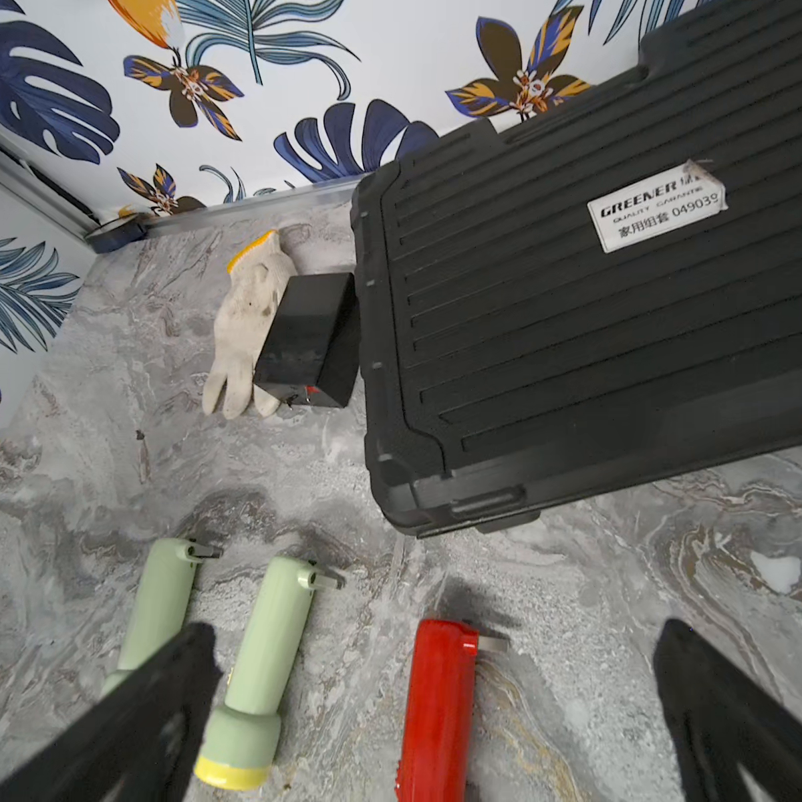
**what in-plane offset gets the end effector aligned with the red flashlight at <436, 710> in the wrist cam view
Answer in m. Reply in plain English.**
Lining up the fingers on the red flashlight at <436, 710> means moving them 0.002 m to the left and 0.165 m down.

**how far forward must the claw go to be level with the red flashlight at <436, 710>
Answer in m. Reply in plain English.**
Only counting the approach direction, the red flashlight at <436, 710> is forward of the fingertip plane by 0.084 m.

